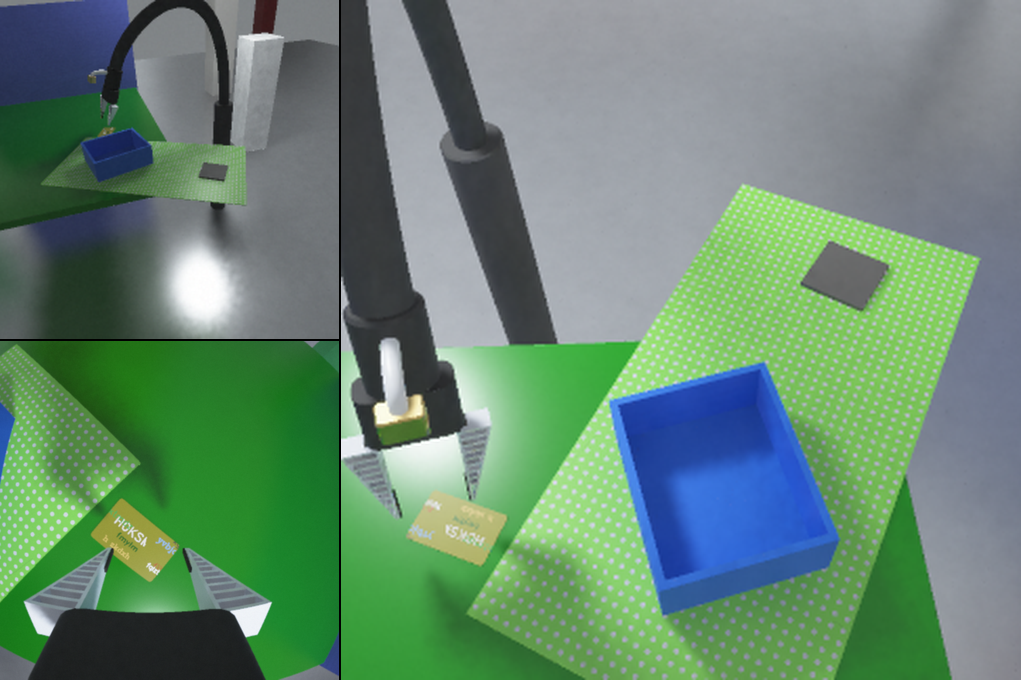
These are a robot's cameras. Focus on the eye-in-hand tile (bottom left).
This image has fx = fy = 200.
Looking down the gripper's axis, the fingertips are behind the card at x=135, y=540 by 4.1 cm.
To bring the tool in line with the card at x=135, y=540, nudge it left.
